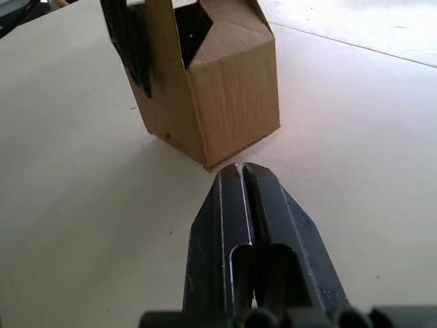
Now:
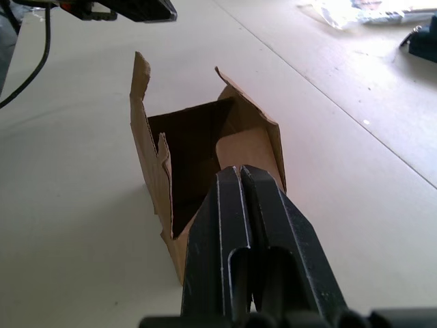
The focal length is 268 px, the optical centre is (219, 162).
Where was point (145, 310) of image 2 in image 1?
hidden
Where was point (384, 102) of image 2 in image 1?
[325, 15]
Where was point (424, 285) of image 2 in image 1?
[412, 119]
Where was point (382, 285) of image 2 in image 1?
[382, 131]
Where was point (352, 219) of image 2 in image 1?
[338, 99]
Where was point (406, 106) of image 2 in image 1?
[344, 12]
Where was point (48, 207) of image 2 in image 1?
[68, 193]
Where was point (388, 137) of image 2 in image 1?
[339, 37]
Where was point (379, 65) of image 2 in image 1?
out of view
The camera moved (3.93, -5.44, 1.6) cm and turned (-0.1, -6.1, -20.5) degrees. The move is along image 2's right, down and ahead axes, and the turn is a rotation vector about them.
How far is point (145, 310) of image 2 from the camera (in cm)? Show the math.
Same point in image 1: hidden, so can't triangulate
Depth ≈ 16.6 cm
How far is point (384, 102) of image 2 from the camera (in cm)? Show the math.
Same point in image 1: (325, 15)
Lens distortion: small
With the camera's turn undone = (325, 15) rotated by (0.1, 6.1, 20.5) degrees = (408, 60)
Disparity in y = 60 - 102 = -42 px
Pixels from centre = 60 - 162 = -102 px
Depth = (focal length * move down - pixels from centre * move ahead) / disparity = (268 * (-5.44) - (-102) * 1.6) / (-42) = (-1457.92 - (-163.2)) / (-42) = -1294.72 / (-42) = 30.8 cm
